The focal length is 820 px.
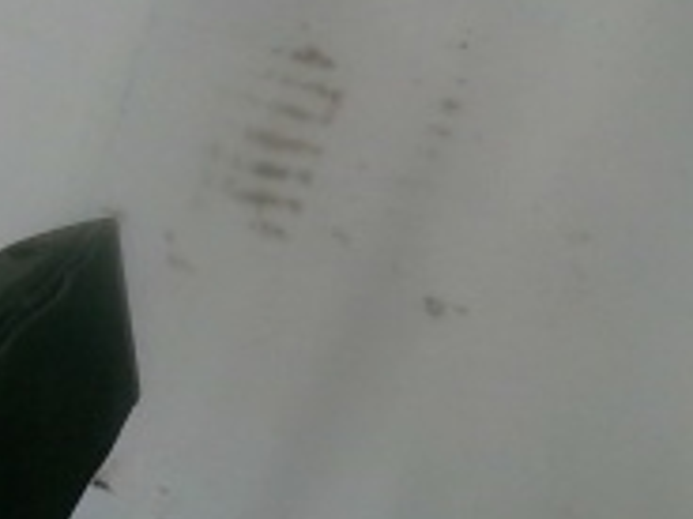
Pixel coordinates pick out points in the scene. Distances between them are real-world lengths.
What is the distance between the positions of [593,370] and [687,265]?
0.052 m

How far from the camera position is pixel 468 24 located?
0.969 feet

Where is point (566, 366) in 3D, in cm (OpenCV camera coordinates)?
(8.1, 3.9, 29.7)

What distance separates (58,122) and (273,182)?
0.085 metres

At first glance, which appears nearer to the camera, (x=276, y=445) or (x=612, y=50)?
(x=612, y=50)

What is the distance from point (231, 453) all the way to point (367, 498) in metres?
0.054

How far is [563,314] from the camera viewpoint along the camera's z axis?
0.297m

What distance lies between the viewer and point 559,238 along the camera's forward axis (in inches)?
11.63

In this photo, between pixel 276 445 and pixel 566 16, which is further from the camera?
pixel 276 445

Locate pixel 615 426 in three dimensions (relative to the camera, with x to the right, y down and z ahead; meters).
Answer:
(0.099, 0.062, 0.296)

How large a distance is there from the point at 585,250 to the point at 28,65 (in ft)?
0.722

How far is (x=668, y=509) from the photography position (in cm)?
29.6

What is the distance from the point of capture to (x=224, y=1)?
30.6 centimetres

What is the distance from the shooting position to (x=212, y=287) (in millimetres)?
311

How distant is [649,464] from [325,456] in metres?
0.120

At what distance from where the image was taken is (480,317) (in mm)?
300

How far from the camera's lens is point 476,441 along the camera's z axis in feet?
0.993

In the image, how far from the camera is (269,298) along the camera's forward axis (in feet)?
1.014

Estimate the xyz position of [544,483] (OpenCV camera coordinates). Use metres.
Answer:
(0.074, 0.083, 0.300)

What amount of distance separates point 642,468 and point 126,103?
0.235 meters
